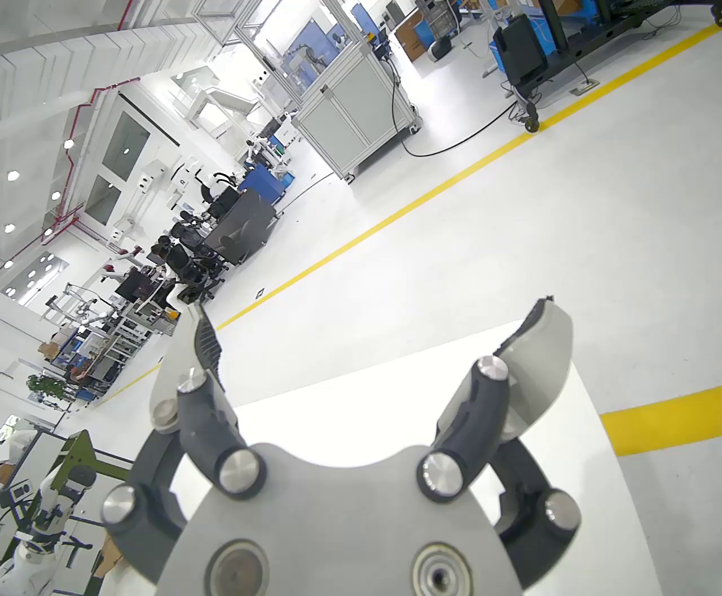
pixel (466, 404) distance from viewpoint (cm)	6.9
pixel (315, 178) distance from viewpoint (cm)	357.7
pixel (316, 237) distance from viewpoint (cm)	250.1
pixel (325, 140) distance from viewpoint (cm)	227.5
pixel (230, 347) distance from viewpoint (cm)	220.2
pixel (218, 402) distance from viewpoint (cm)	7.1
